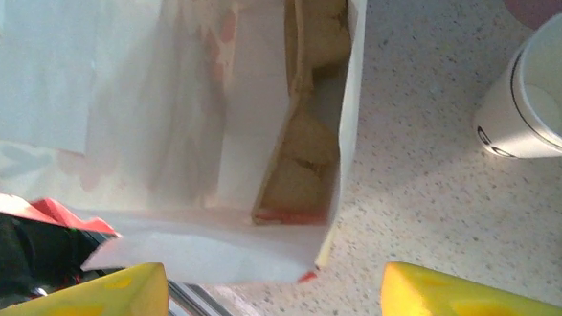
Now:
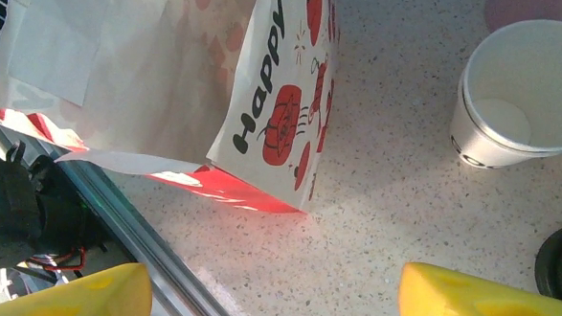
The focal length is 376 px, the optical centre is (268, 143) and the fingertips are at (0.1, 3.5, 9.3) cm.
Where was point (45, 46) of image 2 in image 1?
[30, 86]
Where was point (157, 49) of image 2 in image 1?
[157, 58]
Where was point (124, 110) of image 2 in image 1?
[131, 142]
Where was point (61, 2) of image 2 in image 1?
[41, 22]
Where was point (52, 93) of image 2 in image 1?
[47, 146]
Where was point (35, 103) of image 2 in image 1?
[29, 165]
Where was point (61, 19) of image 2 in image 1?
[45, 46]
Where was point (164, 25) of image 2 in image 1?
[161, 28]
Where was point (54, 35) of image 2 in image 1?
[39, 70]
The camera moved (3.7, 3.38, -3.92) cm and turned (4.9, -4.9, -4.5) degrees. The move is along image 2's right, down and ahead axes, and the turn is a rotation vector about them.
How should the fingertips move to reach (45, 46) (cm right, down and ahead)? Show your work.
Same point in image 1: (30, 86)
Lens distortion: small
Without the rotation = (30, 86) rotated by (-4.9, 4.9, 4.5) degrees = (79, 104)
Shift in y = 104 − 46 = 58 px
Pixels from centre = 104 − 143 = -39 px
Depth = (focal length × move down − pixels from centre × move ahead) / shift = (376 × 3.38 − (-39) × (-3.92)) / 58 = (1270.88 − 152.88) / 58 = 1118 / 58 = 19.3 cm
Right of the camera ≈ -11.6 cm
Down from the camera ≈ -5.1 cm
Offset = (right, down, depth) − fingertips = (-11.6, -5.1, 19.3) − (0.1, 3.5, 9.3) = (-11.7, -8.6, 10.0) cm
Between the fingers? no
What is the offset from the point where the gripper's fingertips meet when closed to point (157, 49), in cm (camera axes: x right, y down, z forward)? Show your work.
Same point in image 1: (157, 58)
Lens distortion: small
Without the rotation = (157, 58) rotated by (-4.9, 4.9, 4.5) degrees = (198, 86)
Shift in x = 198 − 157 = 41 px
Pixels from centre = 198 − 268 = -70 px
Depth = (focal length × move right − pixels from centre × move ahead) / shift = (376 × 3.7 − (-70) × (-3.92)) / 41 = (1391.2 − 274.4) / 41 = 1116.8 / 41 = 27.2 cm
Right of the camera = (x − centre x) × depth / focal length = (157 − 268) × 27.2 / 376 = -8.0 cm
Down from the camera = (y − centre y) × depth / focal length = (49 − 143) × 27.2 / 376 = -6.8 cm
Offset = (right, down, depth) − fingertips = (-8.0, -6.8, 27.2) − (0.1, 3.5, 9.3) = (-8.1, -10.3, 17.9) cm
Between the fingers? no
